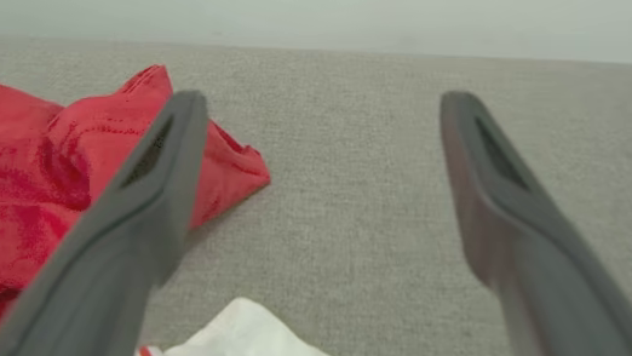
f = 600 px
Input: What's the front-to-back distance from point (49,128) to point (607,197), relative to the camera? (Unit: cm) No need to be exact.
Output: 5 centimeters
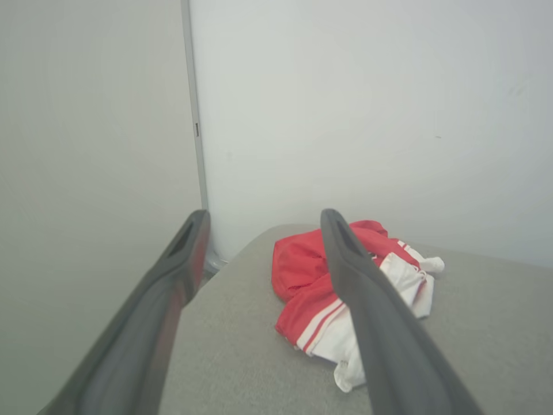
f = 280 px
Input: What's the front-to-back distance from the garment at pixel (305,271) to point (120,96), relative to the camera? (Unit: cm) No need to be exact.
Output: 24 centimeters
